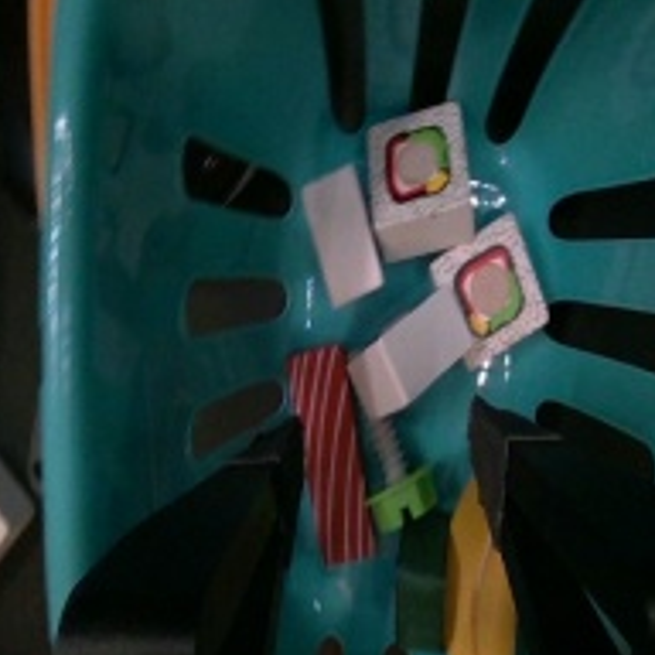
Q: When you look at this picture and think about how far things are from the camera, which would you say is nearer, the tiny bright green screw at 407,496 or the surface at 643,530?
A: the surface at 643,530
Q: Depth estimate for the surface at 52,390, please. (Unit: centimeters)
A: 13.4 cm
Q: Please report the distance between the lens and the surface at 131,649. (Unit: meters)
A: 0.070 m
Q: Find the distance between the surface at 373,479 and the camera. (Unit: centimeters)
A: 24.1 cm
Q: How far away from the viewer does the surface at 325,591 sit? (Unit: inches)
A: 9.9 in
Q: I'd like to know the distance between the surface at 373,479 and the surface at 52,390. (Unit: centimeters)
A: 14.4 cm
